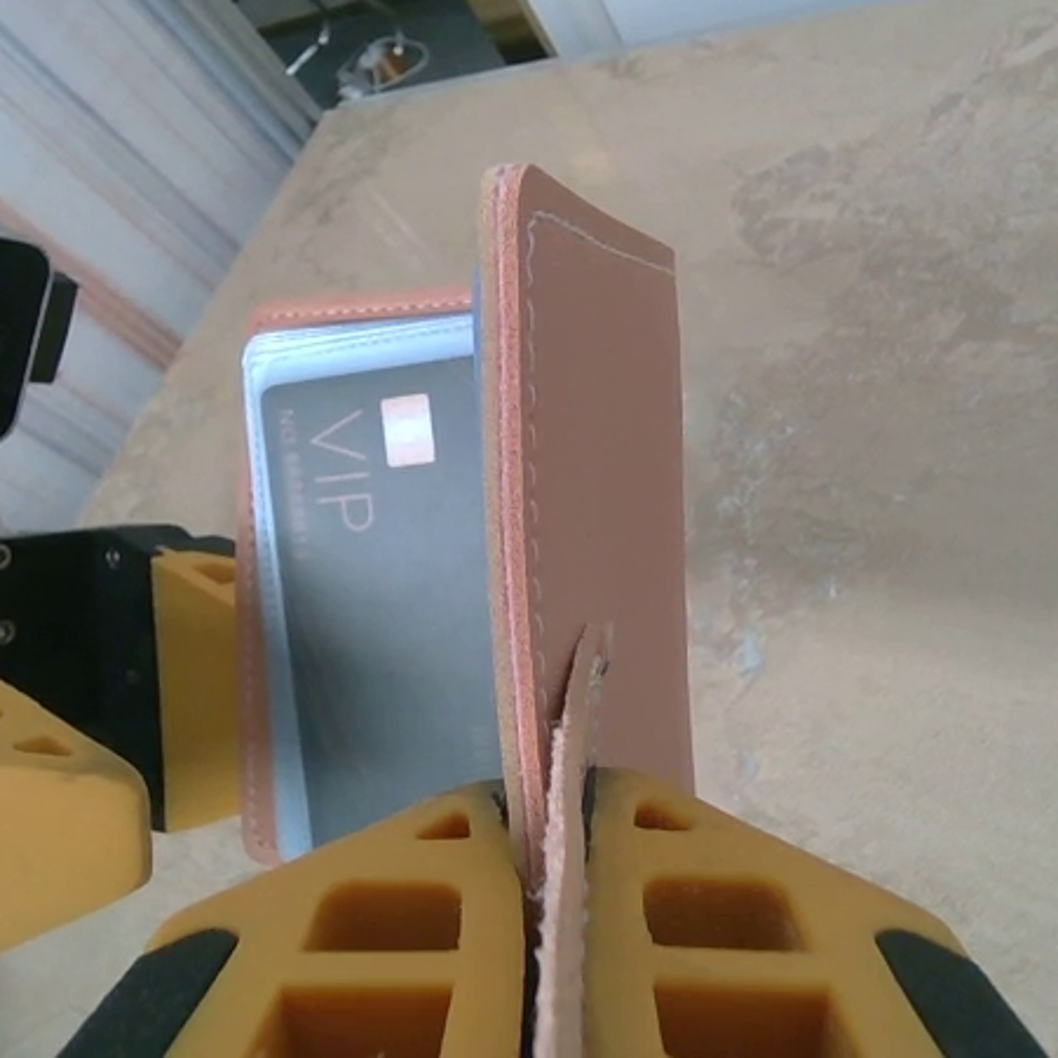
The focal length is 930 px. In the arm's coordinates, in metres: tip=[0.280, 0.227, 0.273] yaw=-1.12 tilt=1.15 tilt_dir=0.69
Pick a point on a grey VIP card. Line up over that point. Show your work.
Grey VIP card: at (376, 453)
Going straight down, the gripper lands at: (557, 822)
Gap right in the image ≈ -0.035 m
Gap up in the image ≈ 0.064 m
Image right, in the arm's axes = (cos(yaw), sin(yaw)) = (cos(-1.12), sin(-1.12)) = (0.436, -0.900)
Image up, in the arm's axes = (-sin(yaw), cos(yaw)) = (0.900, 0.436)
Move = gap right × image right + gap up × image up = -0.035 × (0.436, -0.900) + 0.064 × (0.900, 0.436) = (0.042, 0.059) m
Target = tip + move = (0.280, 0.227) + (0.042, 0.059) = (0.322, 0.286) m
Length of the move = √(0.042² + 0.059²) = 0.072 m
Lined up before the move (within 0.02 m)? 0.072 ≥ 0.02, so no
